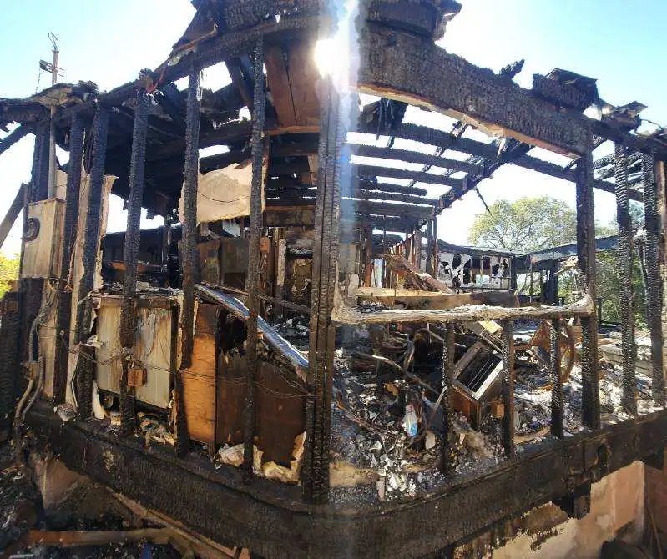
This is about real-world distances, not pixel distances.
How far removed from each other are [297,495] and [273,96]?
418cm

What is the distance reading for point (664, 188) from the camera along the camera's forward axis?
433 centimetres

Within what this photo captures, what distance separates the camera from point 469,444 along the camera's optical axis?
2.82m

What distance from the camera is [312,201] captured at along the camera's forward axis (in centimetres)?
711

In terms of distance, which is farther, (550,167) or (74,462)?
(550,167)

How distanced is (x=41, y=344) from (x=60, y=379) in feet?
2.47

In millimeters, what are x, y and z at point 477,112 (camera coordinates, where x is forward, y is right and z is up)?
(2807, 1450, 1680)

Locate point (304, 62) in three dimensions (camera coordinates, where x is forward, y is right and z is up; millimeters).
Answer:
(2875, -300, 2227)

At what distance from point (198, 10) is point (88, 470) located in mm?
4934

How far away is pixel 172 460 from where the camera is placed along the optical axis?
265 centimetres

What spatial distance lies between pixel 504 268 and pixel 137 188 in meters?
17.2

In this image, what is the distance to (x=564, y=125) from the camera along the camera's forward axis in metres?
3.31

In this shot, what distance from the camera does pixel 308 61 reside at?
2852 mm

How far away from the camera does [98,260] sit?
3.54 m

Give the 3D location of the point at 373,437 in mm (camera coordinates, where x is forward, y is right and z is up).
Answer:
(2754, 395, -1558)

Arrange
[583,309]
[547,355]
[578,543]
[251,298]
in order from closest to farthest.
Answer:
[251,298] → [583,309] → [578,543] → [547,355]

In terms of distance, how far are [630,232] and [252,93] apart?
18.0 feet

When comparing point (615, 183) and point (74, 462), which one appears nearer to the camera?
point (74, 462)

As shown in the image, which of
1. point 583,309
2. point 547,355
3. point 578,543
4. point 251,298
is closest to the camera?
point 251,298

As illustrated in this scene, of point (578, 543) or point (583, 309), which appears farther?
point (578, 543)

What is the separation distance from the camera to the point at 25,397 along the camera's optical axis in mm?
3805

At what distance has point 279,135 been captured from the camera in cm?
466

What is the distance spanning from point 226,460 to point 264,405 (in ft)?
2.13
